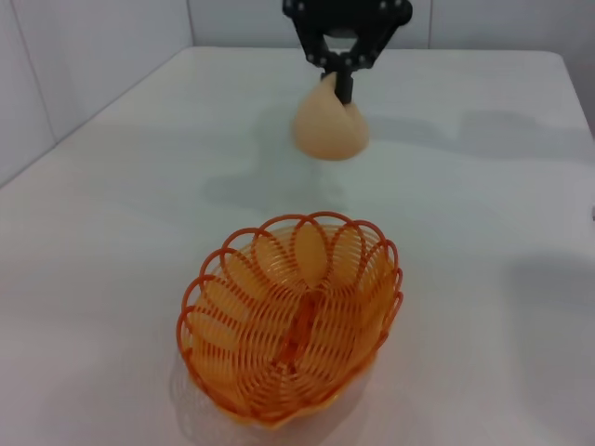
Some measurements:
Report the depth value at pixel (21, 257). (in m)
0.485 m
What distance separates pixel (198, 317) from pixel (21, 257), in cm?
21.6 cm
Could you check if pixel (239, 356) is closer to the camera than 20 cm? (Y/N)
N
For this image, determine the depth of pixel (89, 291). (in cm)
44.4 cm
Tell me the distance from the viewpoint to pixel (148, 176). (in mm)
595 mm
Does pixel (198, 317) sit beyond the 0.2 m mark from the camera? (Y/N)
Y
